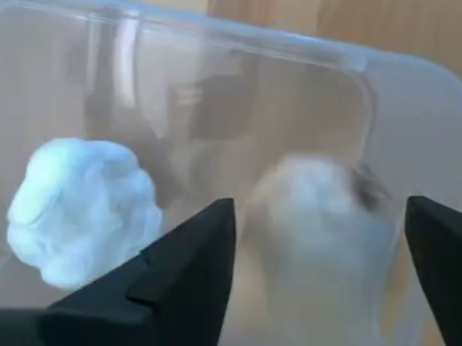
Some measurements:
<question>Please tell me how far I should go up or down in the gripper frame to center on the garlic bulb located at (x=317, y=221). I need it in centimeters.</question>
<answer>down by 4.9</answer>
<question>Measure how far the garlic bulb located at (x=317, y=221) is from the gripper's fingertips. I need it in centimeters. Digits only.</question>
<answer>9.9</answer>
